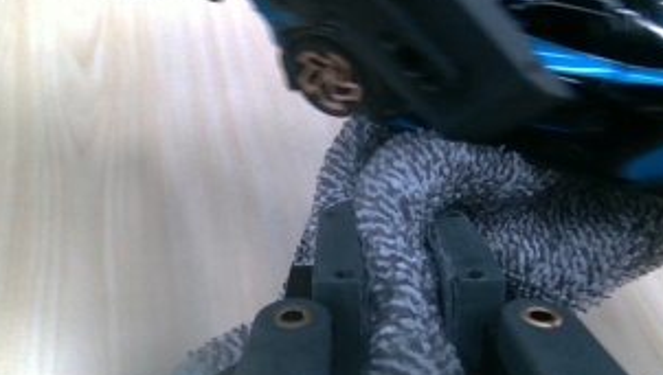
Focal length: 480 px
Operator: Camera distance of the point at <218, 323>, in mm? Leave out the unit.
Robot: 180
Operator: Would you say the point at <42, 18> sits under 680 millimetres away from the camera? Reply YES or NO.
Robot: YES.
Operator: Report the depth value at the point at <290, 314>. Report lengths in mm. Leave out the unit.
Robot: 71
